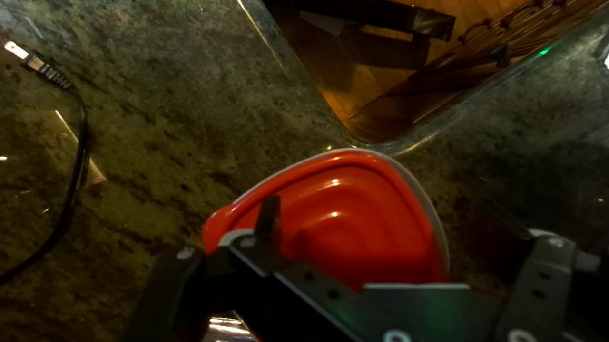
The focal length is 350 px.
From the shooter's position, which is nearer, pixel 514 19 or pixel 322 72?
pixel 514 19

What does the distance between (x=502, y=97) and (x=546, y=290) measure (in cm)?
28.1

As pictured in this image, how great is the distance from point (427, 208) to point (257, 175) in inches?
6.35

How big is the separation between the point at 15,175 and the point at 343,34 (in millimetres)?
1034

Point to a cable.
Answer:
[78, 162]

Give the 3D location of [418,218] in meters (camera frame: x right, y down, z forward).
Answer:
(0.079, 0.033, 0.248)

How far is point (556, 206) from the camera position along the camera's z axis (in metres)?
0.34

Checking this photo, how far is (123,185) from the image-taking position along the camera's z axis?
0.34 metres

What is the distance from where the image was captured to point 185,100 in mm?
326

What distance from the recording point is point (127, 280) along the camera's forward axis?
1.188 feet

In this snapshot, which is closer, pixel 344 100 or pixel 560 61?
pixel 560 61

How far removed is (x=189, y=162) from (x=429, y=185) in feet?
0.76

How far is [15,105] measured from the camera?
1.084 ft

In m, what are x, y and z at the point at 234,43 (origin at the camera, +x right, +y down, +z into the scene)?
(-0.065, -0.116, 0.316)

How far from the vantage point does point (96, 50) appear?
31.9 cm

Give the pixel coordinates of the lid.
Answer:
(352, 228)

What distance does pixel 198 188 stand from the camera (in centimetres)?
34.2

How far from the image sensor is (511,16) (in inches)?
32.12

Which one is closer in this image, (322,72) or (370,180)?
(370,180)
